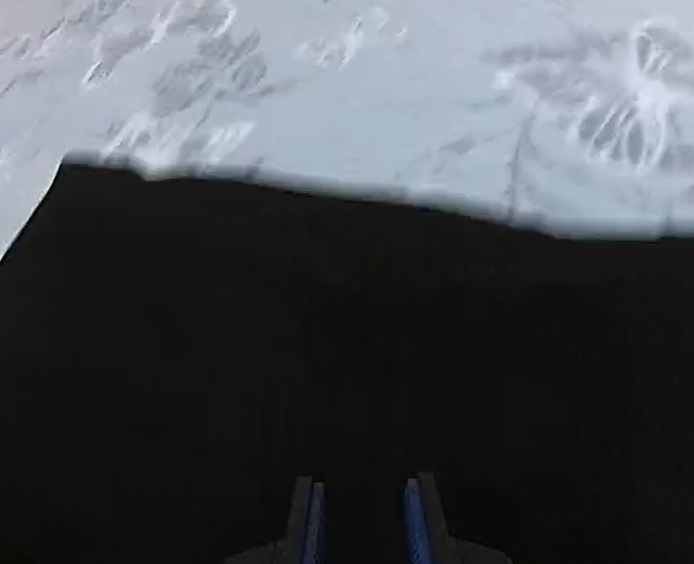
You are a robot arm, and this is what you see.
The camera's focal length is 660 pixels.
### I want to know how far point (316,53) is from the camera. Measure in cm. Round it.
40

### Which is nearest the camera out of point (82,58) and point (431,247)?
point (431,247)

### Could you check if point (348,130) is closer to the camera than 70 cm? True or false?
true

### Which of point (50,23) or point (562,200) is the shorter distance from the camera?
point (562,200)

### How far off is point (270,361) from whoever took this picture? Measure in cm. Round it.
21

